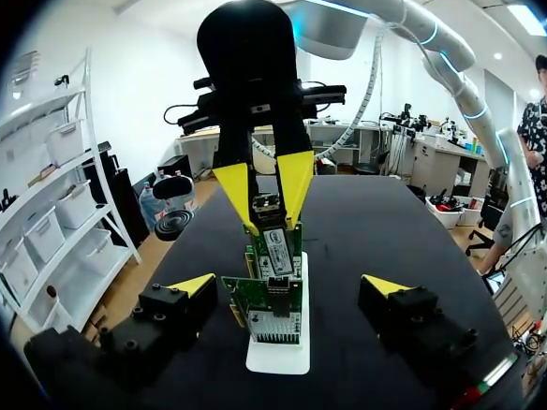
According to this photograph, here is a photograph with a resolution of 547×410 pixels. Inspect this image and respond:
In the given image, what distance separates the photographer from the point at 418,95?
6.993 feet

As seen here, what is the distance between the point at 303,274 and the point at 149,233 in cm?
195.9

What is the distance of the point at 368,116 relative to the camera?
2.555 meters

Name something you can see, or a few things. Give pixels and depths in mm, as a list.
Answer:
- module [275, 246]: 112 mm

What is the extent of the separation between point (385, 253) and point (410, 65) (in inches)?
133.01

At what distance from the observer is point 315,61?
91.96 inches

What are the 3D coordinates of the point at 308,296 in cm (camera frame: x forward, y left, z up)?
(28.5, -5.4, -14.5)

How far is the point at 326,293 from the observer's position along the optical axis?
0.938ft

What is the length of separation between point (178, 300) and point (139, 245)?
202.5 centimetres

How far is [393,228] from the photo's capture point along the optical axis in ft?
1.329

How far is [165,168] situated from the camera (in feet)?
6.948

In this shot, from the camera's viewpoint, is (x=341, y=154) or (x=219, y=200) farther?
(x=341, y=154)

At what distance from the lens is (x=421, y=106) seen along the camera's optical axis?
2.197 metres

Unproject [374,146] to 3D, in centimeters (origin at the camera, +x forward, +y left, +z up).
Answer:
(251.9, -145.6, 86.2)

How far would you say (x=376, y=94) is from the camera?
236.5 centimetres

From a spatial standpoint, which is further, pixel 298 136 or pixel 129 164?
pixel 129 164

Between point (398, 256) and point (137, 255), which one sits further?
point (137, 255)

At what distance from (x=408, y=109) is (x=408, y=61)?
129.4 centimetres
